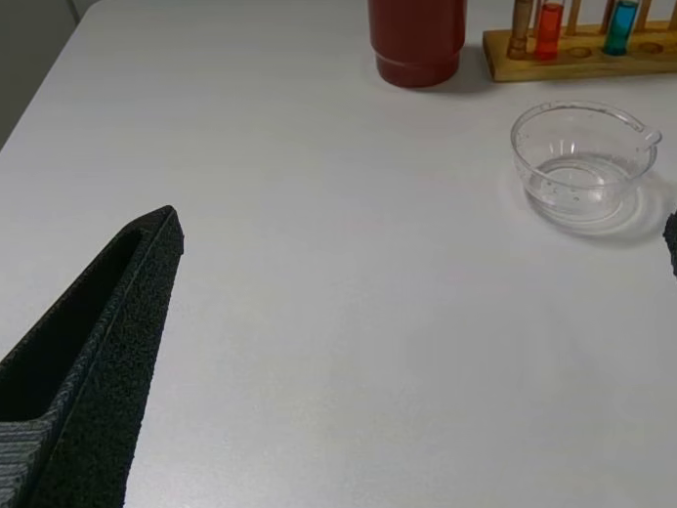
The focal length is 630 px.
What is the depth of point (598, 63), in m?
0.498
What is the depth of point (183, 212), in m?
0.423
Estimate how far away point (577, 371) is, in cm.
32.0
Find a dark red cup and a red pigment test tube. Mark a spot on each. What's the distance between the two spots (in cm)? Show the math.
Dark red cup: at (417, 1), depth ≈ 45.6 cm
Red pigment test tube: at (552, 11), depth ≈ 49.2 cm
Gap in the image plane ≈ 10.8 cm
Depth gap = 49.2 - 45.6 = 3.6 cm
Straight-line distance = √(gap in the image plane² + depth gap²) = √(10.8² + 3.6²) = 11.4 cm
